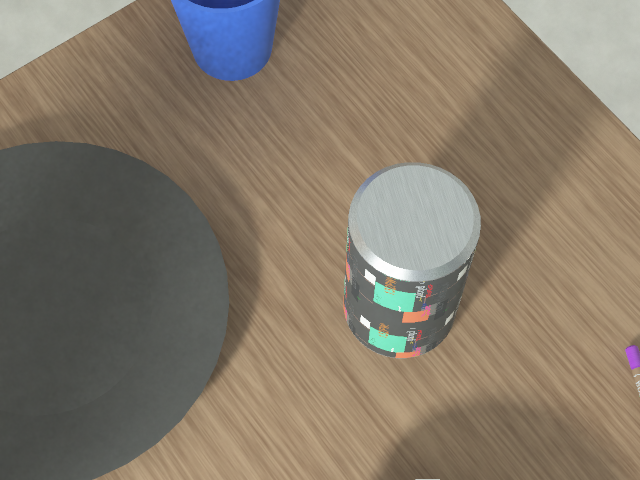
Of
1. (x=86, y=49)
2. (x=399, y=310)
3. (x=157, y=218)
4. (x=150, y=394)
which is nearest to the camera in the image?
(x=399, y=310)

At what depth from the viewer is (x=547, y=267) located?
0.71m

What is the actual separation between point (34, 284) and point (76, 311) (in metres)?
0.03

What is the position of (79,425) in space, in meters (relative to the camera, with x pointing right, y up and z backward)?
(-0.134, -0.103, -0.659)

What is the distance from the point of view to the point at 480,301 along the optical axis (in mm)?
700

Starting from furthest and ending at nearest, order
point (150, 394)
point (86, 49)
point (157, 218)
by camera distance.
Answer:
point (86, 49)
point (157, 218)
point (150, 394)

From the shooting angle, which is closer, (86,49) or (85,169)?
(85,169)

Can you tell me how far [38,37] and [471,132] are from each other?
3.423 feet

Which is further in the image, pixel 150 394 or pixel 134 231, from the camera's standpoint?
pixel 134 231

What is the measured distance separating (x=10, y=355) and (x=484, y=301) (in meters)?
0.28

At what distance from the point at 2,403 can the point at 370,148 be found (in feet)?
0.88

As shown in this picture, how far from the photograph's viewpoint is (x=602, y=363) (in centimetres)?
68.4

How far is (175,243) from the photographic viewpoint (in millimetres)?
702

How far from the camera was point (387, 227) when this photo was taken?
58.5cm

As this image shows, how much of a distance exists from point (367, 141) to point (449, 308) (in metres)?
0.15

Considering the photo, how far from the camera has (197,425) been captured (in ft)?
2.19

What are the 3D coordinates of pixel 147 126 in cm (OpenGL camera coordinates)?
(-10.9, 7.2, -75.0)

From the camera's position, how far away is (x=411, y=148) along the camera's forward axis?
744mm

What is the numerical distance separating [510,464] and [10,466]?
274mm

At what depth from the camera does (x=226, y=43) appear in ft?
2.34

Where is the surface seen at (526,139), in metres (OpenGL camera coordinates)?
(0.130, 0.063, -0.747)

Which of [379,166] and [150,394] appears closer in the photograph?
[150,394]

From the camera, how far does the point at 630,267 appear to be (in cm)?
71.0
